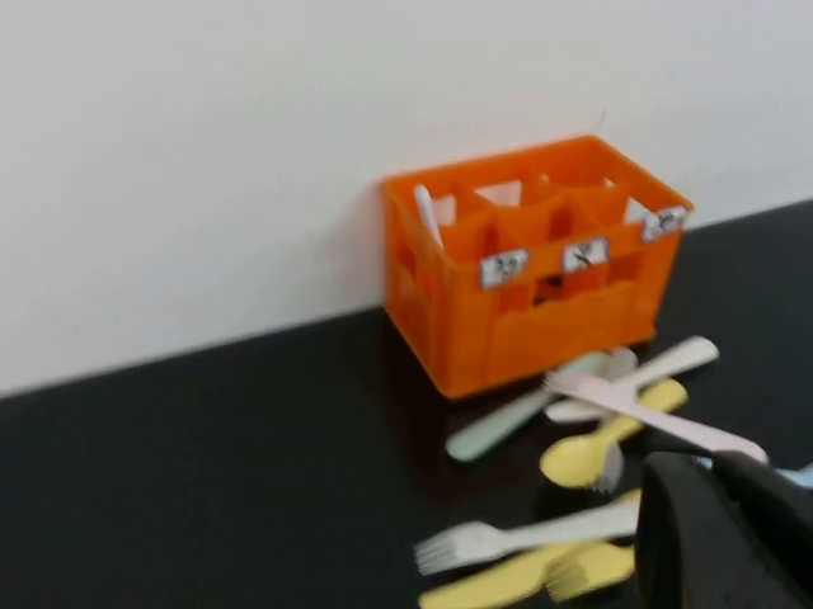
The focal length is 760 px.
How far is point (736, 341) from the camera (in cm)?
64.8
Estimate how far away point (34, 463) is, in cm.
53.0
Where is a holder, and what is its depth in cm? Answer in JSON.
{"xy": [532, 268], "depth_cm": 51.9}
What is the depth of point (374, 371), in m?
0.598
